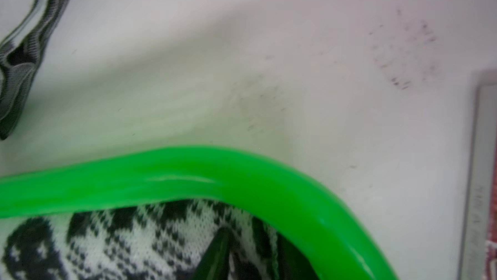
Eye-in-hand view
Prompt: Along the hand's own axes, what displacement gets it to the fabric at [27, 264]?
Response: Left by 150 millimeters, down by 42 millimeters, forward by 12 millimeters.

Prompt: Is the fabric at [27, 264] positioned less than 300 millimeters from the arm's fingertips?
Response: Yes.

